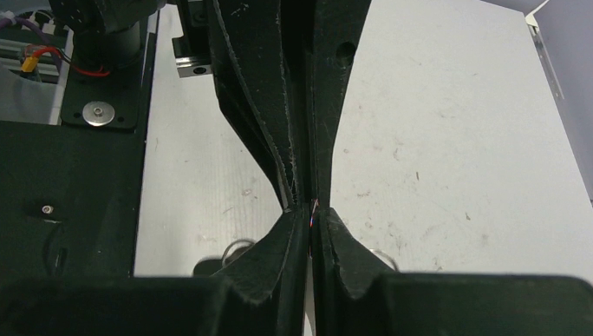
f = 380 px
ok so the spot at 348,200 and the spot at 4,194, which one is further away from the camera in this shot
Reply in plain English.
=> The spot at 348,200, it's more distant.
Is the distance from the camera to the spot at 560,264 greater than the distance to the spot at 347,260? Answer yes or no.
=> Yes
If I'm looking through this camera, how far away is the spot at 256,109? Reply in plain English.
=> Estimated at 135 mm.
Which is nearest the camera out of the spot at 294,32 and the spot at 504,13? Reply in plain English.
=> The spot at 294,32 is closest.
